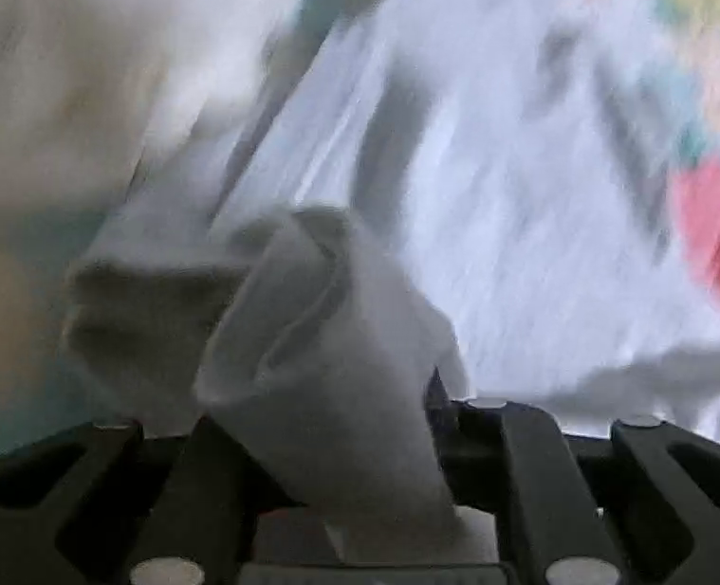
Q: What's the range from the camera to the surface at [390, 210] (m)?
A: Around 0.282 m.
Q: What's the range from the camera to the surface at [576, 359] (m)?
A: Around 0.298 m.
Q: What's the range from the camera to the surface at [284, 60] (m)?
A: Around 0.285 m.
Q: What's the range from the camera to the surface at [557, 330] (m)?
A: Around 0.301 m.
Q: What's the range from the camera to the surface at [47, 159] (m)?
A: Around 0.207 m.
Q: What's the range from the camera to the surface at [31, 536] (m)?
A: Around 0.066 m.
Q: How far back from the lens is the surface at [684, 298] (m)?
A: About 0.352 m from the camera.
